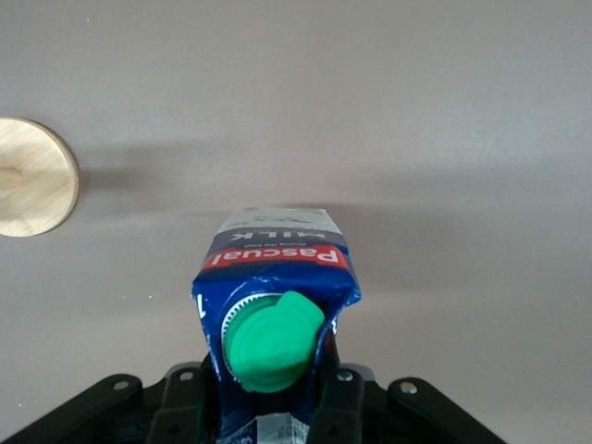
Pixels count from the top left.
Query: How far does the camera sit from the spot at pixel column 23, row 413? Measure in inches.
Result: About 16.8 in from the camera.
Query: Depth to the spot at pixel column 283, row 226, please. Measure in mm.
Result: The depth is 168 mm.
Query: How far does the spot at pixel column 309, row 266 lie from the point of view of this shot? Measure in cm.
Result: 12.6 cm.
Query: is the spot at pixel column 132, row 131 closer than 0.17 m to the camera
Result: no
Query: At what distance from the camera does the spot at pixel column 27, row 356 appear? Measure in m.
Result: Approximately 0.416 m.
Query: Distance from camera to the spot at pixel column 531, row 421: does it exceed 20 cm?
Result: yes
